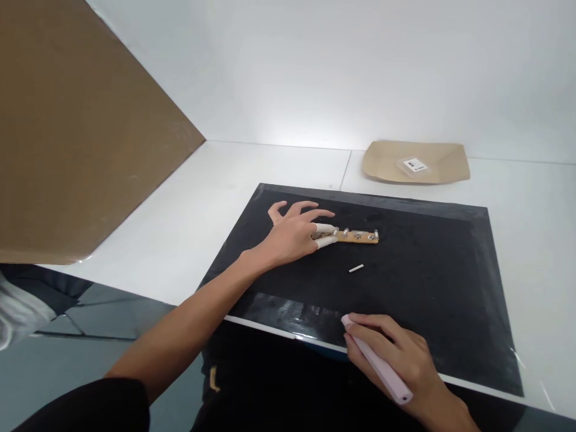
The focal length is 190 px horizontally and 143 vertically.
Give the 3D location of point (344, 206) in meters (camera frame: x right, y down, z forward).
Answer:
(0.111, -0.024, 0.363)

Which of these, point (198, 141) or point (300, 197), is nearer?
point (300, 197)

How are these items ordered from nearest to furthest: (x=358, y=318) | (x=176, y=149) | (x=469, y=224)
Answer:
1. (x=358, y=318)
2. (x=469, y=224)
3. (x=176, y=149)

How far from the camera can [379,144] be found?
37.8 centimetres

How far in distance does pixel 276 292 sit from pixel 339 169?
0.342m

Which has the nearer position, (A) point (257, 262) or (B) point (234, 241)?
(A) point (257, 262)

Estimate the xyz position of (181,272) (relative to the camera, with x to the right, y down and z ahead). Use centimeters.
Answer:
(-18.5, 13.1, 35.4)

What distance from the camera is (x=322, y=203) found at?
383 millimetres

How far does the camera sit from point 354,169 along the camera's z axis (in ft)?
1.329

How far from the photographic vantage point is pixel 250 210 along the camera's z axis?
40.1 centimetres

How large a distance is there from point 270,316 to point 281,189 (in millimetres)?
303

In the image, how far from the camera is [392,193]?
35.6 centimetres

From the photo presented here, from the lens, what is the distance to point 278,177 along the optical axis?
0.434 metres

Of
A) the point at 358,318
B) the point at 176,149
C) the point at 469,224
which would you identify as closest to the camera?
the point at 358,318

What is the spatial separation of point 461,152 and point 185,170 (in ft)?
2.014

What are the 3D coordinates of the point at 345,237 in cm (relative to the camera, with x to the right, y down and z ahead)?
(10.0, 4.8, 31.9)

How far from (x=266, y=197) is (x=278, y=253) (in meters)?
0.196

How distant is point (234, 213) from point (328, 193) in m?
0.201

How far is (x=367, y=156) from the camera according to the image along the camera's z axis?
386 millimetres

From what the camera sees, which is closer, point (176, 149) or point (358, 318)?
point (358, 318)

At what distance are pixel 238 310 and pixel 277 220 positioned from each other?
19.3 centimetres

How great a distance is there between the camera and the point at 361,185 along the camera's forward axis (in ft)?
1.250

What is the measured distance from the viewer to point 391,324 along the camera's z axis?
209 mm
